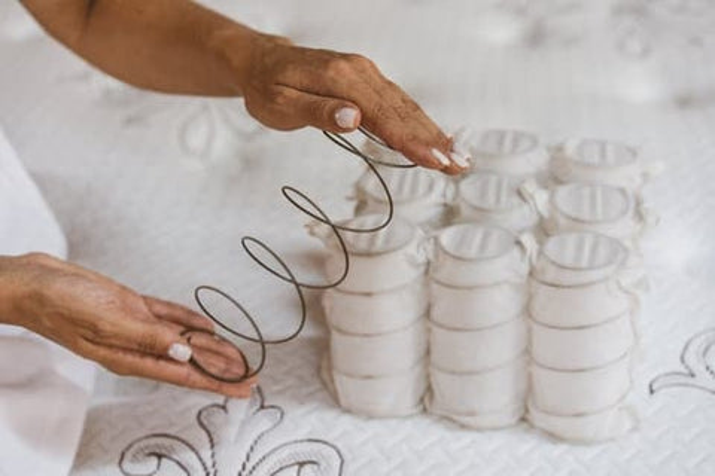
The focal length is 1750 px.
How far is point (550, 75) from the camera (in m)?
1.397
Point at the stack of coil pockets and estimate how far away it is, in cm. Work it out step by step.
Location: (493, 287)
Endpoints: (323, 362), (654, 222)
Apparent size = √((654 - 323)² + (362 - 222)²) = 359 px
Physical size ≈ 21.9 cm
Depth = focal length · physical size / apparent size = 1750 · 21.9 / 359 = 106.8 cm
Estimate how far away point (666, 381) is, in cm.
112.2
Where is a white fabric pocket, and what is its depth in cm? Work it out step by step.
Location: (374, 255)
Endpoints: (328, 253), (426, 258)
Apparent size = √((426 - 328)² + (258 - 253)²) = 98 px
Physical size ≈ 5.9 cm
Depth = focal length · physical size / apparent size = 1750 · 5.9 / 98 = 105.4 cm
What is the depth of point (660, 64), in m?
1.410
